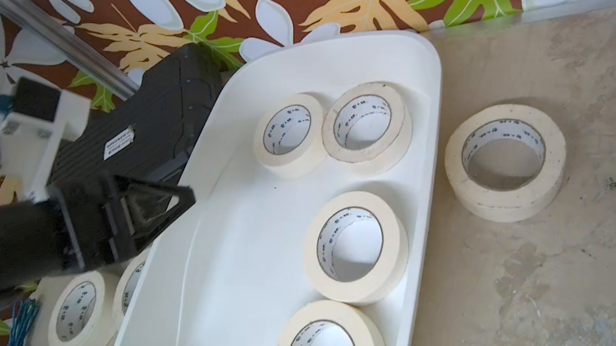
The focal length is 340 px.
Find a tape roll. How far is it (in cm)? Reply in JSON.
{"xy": [518, 122], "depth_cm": 36.1}
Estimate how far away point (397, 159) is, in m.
0.427
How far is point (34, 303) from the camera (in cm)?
59.6
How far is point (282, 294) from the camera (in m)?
0.418
